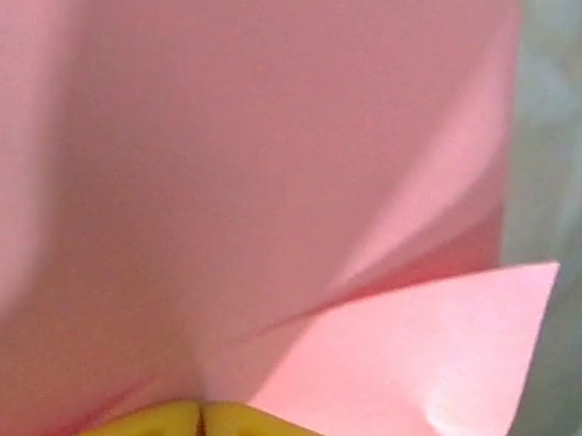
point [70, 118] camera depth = 0.071 m
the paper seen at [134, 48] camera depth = 0.073 m
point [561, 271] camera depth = 0.148 m
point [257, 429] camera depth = 0.083 m
